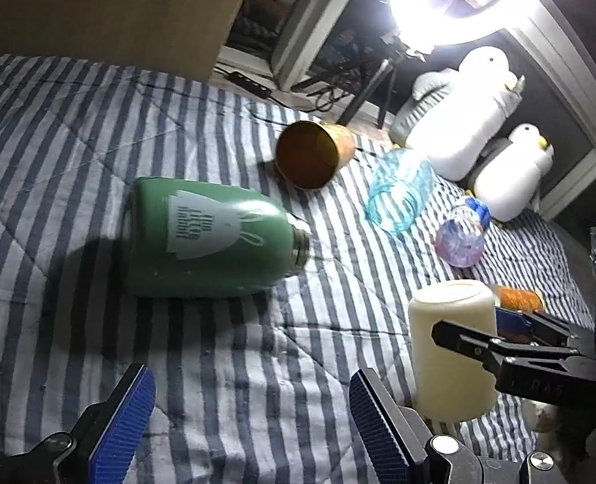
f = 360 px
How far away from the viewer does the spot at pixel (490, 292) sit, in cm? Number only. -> 24.5
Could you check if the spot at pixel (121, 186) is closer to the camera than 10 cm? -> Nope
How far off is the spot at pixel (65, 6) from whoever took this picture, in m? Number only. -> 0.309
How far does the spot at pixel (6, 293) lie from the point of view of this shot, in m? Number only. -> 0.174
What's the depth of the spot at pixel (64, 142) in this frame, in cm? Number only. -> 27.4
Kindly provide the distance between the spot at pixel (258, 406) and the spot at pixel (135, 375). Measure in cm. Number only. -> 13.5
